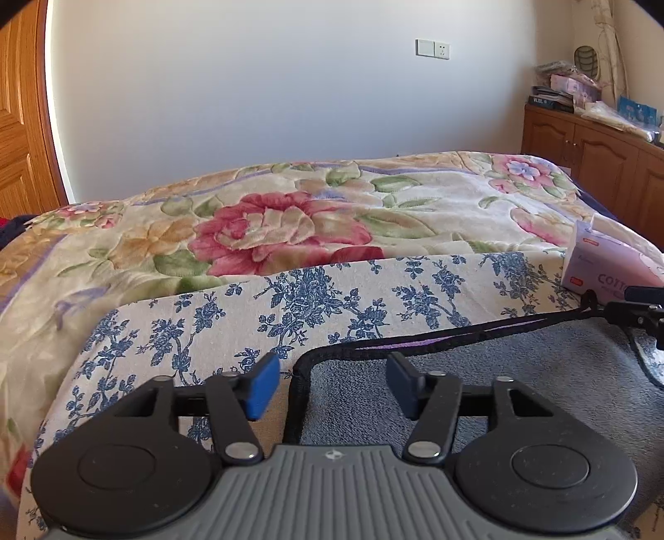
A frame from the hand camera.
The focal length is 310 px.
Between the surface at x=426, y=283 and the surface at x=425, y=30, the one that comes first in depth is the surface at x=426, y=283.
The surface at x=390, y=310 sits 10 in from the camera.
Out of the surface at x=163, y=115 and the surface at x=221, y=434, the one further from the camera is the surface at x=163, y=115.
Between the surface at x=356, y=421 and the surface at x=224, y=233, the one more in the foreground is the surface at x=356, y=421.
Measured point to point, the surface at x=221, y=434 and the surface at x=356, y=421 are 4 in apart.
